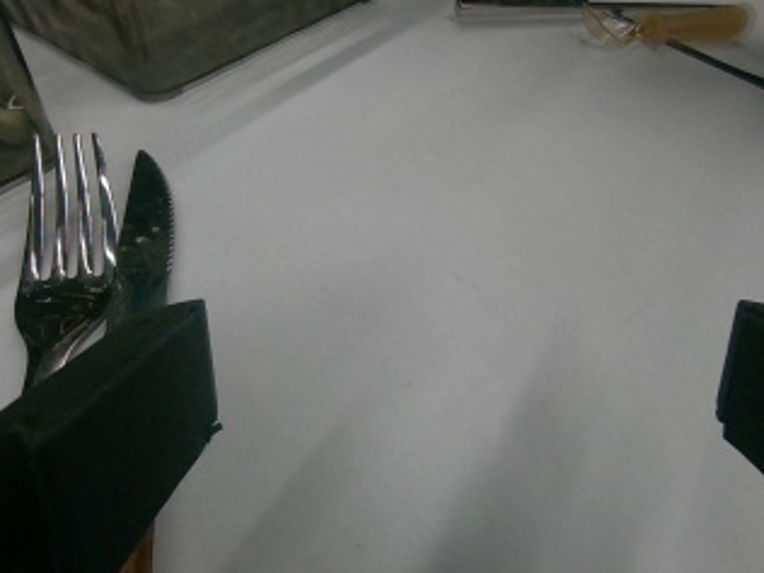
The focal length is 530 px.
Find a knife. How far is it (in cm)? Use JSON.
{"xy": [146, 235], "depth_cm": 15.6}
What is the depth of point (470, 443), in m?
0.137
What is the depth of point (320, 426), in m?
0.133
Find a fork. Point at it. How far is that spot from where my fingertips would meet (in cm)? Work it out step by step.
Where the fingertips would meet: at (463, 318), depth ≈ 11.4 cm
Fork: at (64, 293), depth ≈ 14.0 cm
Forward = object depth − fingertip depth = 14.0 − 11.4 = 2.6 cm
Right of the fingertips ≈ -10.5 cm
Down from the fingertips ≈ -0.5 cm
Straight-line distance = √(forward² + right² + down²) = √(2.6² + (-10.5)² + (-0.5)²) = 10.8 cm
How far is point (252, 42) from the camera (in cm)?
22.4
